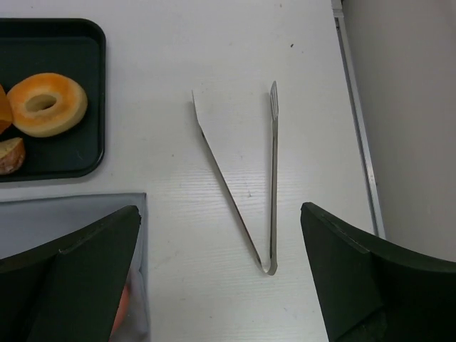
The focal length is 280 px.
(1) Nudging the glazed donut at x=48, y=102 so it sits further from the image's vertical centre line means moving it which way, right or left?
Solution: Left.
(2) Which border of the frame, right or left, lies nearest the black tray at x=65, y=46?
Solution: Left.
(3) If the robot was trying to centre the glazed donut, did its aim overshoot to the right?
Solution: Yes.
